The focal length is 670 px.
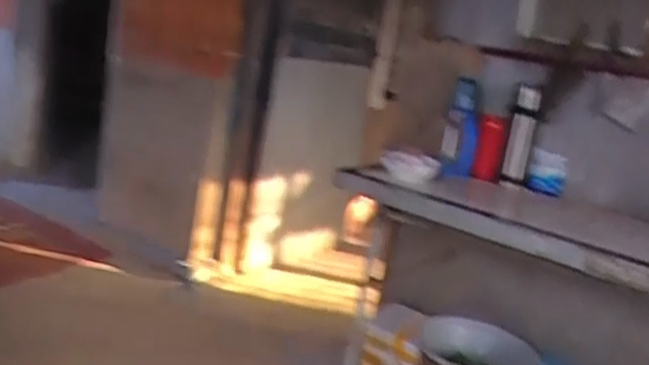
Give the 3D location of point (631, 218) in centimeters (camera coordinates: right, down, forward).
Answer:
(74.6, 8.8, 163.6)

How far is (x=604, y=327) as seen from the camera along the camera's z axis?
185.6 centimetres

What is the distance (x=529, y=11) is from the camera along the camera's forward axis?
5.618 feet

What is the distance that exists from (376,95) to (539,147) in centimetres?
105.4

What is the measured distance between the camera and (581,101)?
1.803 metres

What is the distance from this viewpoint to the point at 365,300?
2.799m

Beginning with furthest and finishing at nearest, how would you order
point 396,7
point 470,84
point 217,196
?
point 217,196, point 396,7, point 470,84

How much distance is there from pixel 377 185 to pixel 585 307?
2.212 ft

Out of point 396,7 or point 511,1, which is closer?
point 511,1

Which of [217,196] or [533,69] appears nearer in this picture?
[533,69]

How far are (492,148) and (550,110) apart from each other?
0.622 feet

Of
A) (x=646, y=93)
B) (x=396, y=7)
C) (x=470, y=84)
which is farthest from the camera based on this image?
(x=396, y=7)

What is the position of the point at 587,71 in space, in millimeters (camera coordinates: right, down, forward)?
(688, -291, 1763)

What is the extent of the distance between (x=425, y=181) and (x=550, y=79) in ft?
1.368

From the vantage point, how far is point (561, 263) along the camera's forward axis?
5.714 feet

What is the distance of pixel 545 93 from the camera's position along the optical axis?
5.790 ft

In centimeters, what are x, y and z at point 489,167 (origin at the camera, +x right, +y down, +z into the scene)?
(44.6, -4.0, 182.0)

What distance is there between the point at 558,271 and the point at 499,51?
59.8cm

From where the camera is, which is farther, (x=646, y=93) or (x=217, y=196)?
(x=217, y=196)

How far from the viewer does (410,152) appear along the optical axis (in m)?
1.780

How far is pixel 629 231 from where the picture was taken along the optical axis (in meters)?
1.630

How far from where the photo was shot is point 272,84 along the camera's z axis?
2.416m

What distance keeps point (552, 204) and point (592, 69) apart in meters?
0.377
